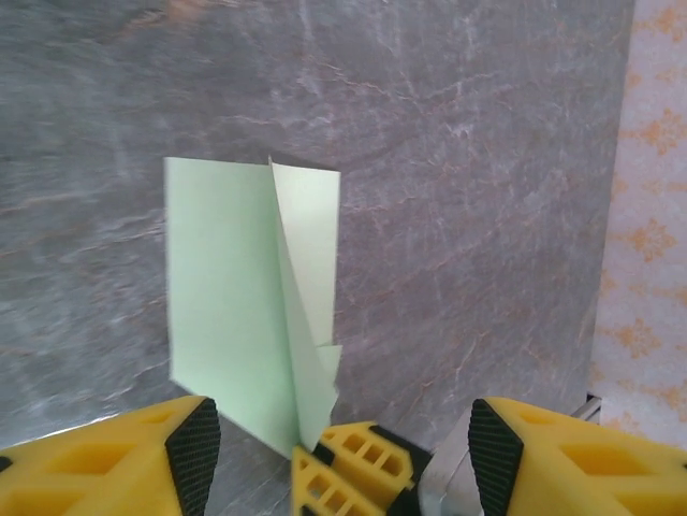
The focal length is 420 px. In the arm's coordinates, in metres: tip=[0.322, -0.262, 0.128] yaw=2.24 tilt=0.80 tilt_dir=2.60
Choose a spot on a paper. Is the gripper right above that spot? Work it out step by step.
Paper: pixel (251, 228)
Spot straight below the gripper: (153, 306)
Error right in the picture ≈ 0.049 m
Error up in the picture ≈ 0.029 m
Picture right, in the arm's axes = (cos(yaw), sin(yaw)) = (cos(2.24), sin(2.24)) = (-0.620, 0.784)
Picture up, in the arm's axes = (-sin(yaw), cos(yaw)) = (-0.784, -0.620)
Move = error right · picture right + error up · picture up = 0.049 · (-0.620, 0.784) + 0.029 · (-0.784, -0.620) = (-0.053, 0.020) m
New position = tip + move = (0.322, -0.262) + (-0.053, 0.020) = (0.269, -0.242) m
Distance to move = √((-0.053)² + 0.020²) = 0.057 m
Lined up (within 0.02 m)? 0.057 ≥ 0.02, so no
